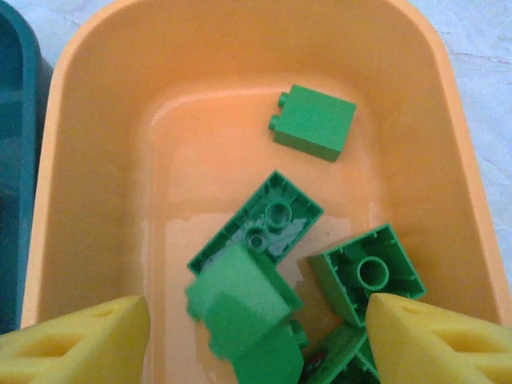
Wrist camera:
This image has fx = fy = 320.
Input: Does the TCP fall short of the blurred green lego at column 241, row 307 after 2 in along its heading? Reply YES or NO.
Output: NO
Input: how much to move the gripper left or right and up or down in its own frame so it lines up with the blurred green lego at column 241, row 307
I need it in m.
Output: Aligning the claw with the blurred green lego at column 241, row 307 in the gripper frame takes 0.006 m to the left and 0.023 m down.
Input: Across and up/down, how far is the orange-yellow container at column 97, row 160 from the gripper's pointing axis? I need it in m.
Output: Aligning the claw with the orange-yellow container at column 97, row 160 in the gripper frame takes 0.076 m to the left and 0.021 m up.
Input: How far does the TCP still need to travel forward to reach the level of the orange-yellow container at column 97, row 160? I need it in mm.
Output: Along where the gripper points, the separation between its tips and the orange-yellow container at column 97, row 160 is 73 mm.
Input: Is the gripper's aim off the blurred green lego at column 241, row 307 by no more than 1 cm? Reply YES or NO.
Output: NO
